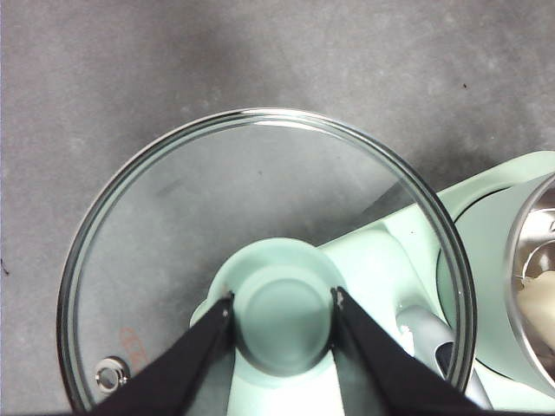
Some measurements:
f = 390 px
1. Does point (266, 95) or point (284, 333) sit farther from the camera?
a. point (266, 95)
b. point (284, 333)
a.
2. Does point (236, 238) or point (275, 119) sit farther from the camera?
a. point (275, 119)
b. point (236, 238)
b.
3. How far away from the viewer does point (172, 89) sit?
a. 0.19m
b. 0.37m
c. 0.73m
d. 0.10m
b.
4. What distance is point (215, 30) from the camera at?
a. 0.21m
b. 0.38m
b.
